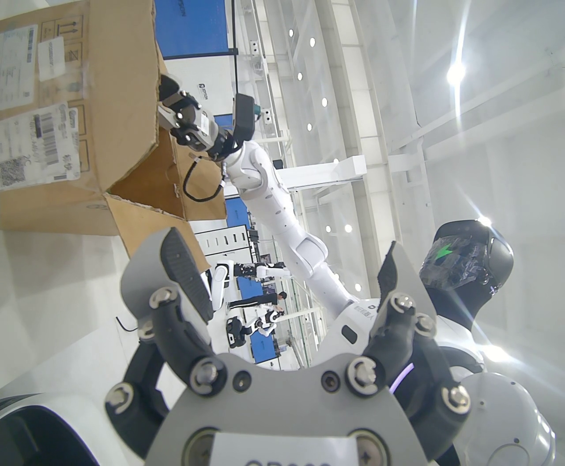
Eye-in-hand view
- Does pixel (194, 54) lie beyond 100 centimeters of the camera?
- yes
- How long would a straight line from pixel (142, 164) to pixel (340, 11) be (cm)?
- approx. 670.8 centimeters
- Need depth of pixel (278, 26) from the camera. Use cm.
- approx. 579.5 centimeters
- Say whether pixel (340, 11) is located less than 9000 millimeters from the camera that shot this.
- yes
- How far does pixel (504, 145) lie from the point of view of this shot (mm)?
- approx. 2838 millimeters
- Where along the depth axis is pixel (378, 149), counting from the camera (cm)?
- approx. 512.6 centimeters
